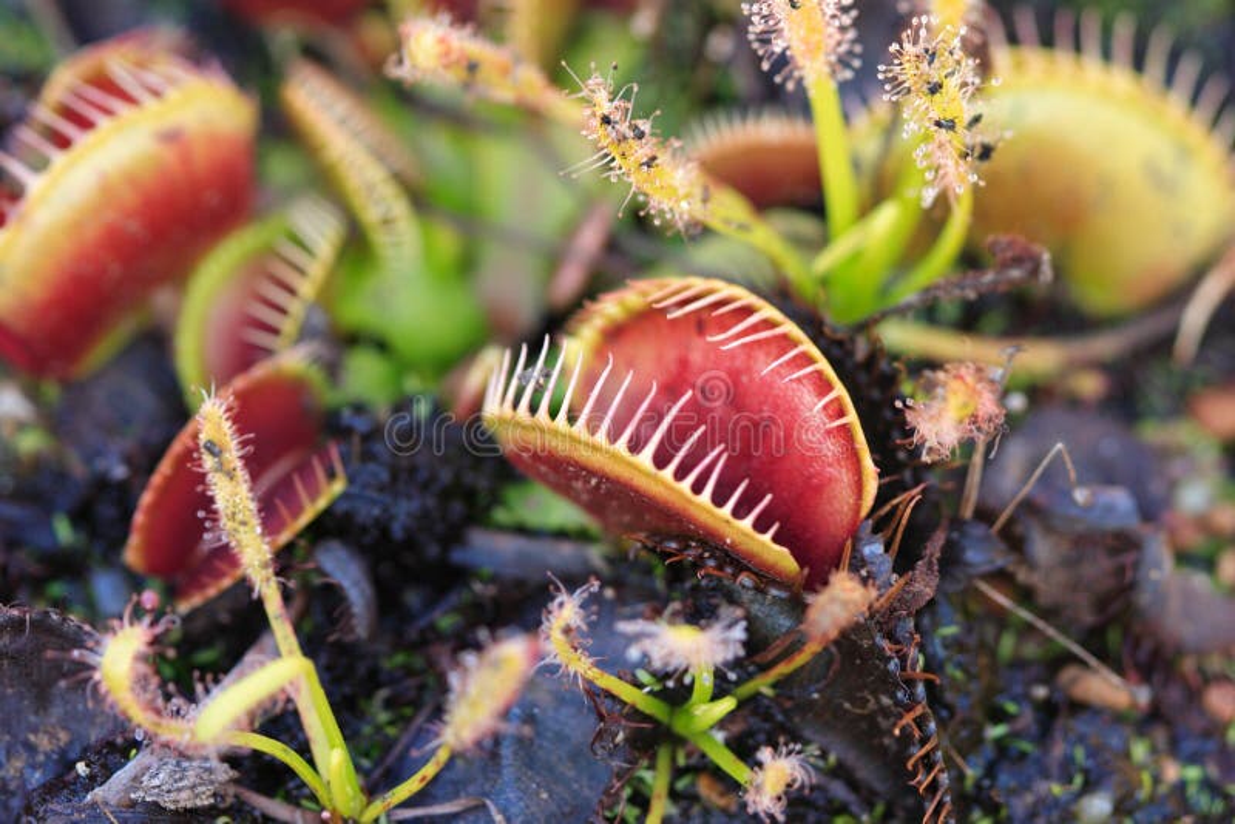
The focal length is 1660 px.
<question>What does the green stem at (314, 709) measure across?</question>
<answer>approx. 2 millimetres</answer>
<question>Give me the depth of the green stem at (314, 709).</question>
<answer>approx. 111 millimetres</answer>
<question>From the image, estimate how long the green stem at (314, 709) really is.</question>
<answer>approx. 17 millimetres</answer>
